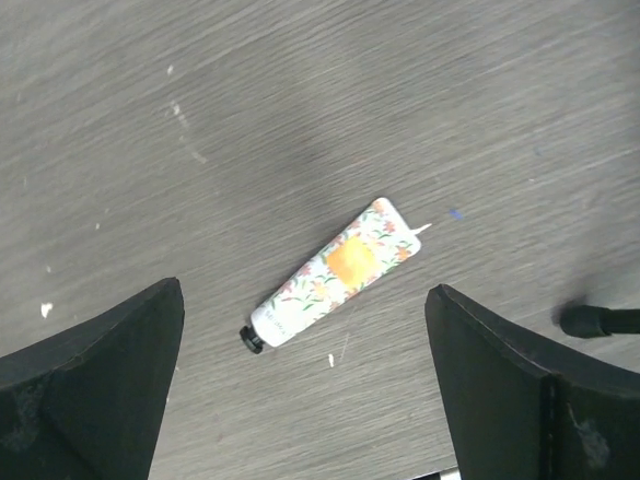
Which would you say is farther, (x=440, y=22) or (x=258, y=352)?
(x=258, y=352)

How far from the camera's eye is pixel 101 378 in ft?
0.30

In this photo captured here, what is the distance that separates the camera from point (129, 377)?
106 mm

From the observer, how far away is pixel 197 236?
281 mm

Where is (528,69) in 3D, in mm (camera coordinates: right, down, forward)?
(110, -90, 250)

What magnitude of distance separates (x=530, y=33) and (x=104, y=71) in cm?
23.3

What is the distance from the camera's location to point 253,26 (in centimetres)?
25.4

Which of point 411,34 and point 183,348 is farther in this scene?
point 183,348

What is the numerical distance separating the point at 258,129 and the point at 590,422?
231mm

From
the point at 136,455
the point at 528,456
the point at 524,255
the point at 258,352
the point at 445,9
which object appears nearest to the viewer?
the point at 528,456

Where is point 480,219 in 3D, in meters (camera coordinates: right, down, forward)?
(0.091, -0.012, 0.268)

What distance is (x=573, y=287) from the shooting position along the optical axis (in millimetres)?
272

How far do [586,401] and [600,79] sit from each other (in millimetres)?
240

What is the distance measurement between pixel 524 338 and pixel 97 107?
0.854 feet

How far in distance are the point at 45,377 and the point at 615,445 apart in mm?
82

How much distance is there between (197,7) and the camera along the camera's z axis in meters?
0.25

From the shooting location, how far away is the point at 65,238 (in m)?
0.29

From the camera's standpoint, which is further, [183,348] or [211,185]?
[183,348]

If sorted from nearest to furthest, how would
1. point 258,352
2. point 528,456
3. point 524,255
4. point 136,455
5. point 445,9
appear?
point 528,456, point 136,455, point 445,9, point 524,255, point 258,352

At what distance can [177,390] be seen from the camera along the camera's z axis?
0.996ft

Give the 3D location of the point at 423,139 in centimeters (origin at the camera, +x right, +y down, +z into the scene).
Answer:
(5.7, -5.5, 26.1)

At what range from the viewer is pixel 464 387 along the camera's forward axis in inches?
4.46

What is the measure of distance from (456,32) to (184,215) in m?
0.18
